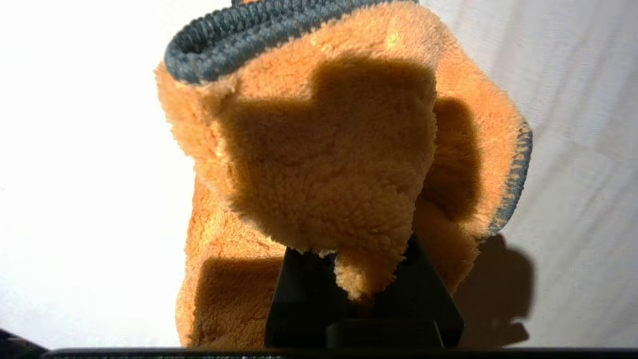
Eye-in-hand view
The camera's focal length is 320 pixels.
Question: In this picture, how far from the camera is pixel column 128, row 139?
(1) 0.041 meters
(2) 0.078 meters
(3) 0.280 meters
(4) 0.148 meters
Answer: 4

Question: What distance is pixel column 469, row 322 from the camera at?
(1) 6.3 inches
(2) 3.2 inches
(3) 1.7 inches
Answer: 1

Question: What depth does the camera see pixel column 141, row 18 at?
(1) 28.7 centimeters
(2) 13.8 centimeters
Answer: 2

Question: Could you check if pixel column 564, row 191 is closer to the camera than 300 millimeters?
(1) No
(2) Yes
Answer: 2

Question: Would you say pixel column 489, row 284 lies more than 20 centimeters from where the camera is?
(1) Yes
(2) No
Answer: 2

